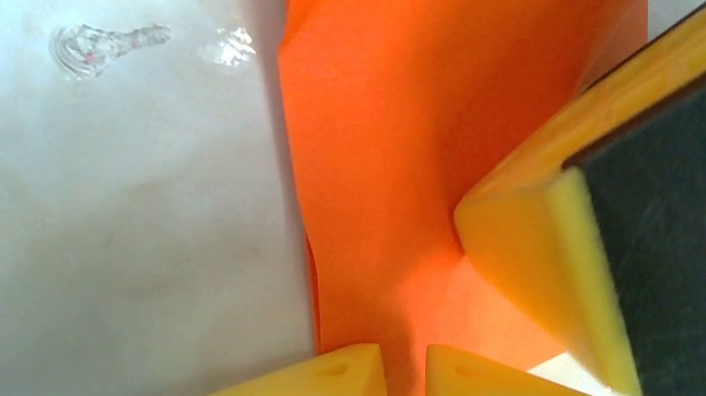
Horizontal and vertical move so the jaws point at the orange paper at pixel [457, 4]?
A) right by 0.4 in, then down by 2.4 in
B) right by 0.4 in, then up by 2.4 in
Answer:
B
If the hand keeps moving straight where it points, how far until the fingertips are level with the orange paper at pixel [457, 4]?
A) 1.1 in
B) 0.6 in
Answer:
A
